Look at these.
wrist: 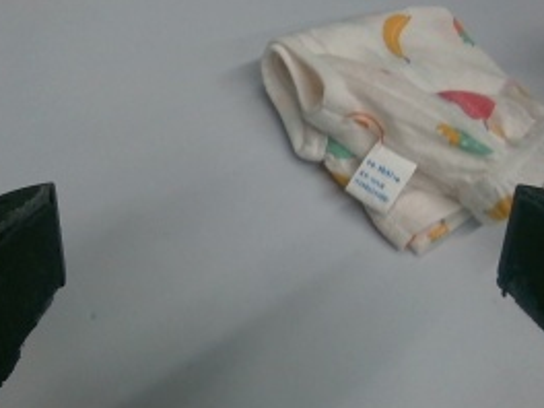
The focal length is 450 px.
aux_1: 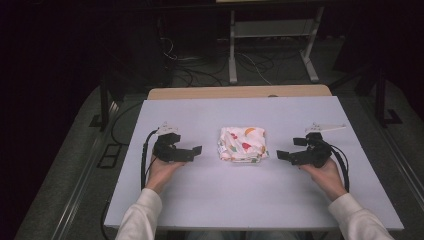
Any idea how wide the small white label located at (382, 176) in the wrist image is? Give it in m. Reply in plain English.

Around 0.02 meters, I'd say.

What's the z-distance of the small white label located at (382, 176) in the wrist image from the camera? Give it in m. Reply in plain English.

Somewhere near 0.20 meters.

